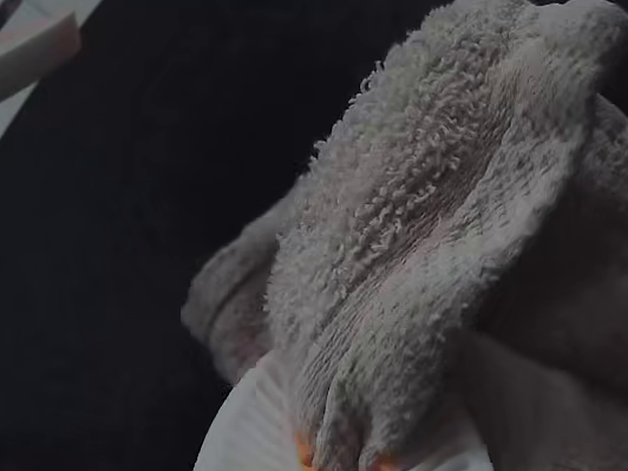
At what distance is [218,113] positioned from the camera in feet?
0.860

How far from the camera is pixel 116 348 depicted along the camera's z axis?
0.782ft

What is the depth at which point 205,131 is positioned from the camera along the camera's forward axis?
0.262 meters

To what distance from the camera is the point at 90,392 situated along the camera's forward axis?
0.778ft

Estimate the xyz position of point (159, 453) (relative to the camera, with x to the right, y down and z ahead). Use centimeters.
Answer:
(-5.4, 7.5, 20.9)

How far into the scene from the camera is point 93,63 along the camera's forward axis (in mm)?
337

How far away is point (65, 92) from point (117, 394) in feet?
0.632

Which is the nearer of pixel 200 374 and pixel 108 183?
pixel 200 374

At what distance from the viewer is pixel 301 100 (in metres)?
0.242

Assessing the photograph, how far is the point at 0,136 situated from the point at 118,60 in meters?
0.109

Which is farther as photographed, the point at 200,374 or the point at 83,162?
the point at 83,162

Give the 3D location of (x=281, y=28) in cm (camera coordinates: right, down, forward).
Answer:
(-1.4, -8.9, 26.7)

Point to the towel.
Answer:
[425,189]

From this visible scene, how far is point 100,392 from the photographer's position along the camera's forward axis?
0.234 meters

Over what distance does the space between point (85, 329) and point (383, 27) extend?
169 mm

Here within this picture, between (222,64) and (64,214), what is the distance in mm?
103

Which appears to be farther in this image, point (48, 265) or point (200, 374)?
point (48, 265)

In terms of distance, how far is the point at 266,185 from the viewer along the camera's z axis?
0.232 m
